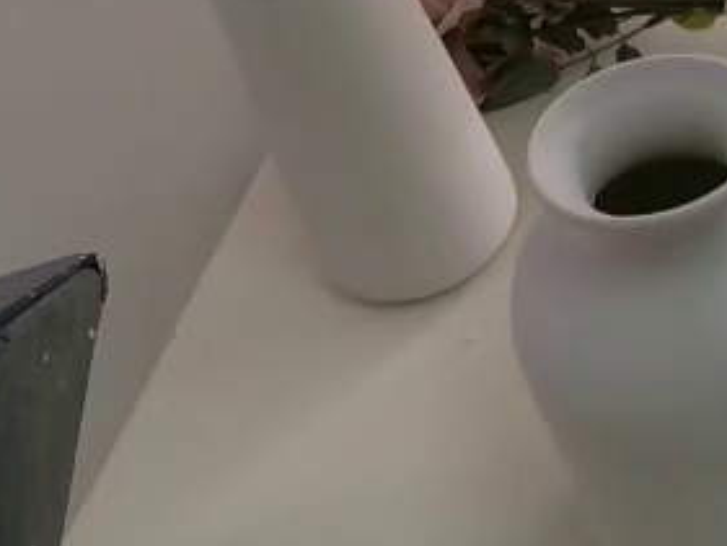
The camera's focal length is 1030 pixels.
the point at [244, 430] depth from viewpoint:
359 mm
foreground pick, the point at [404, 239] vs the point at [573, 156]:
the point at [573, 156]
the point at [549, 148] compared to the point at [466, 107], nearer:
the point at [549, 148]
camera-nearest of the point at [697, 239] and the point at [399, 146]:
the point at [697, 239]
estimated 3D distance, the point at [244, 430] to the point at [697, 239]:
210 mm
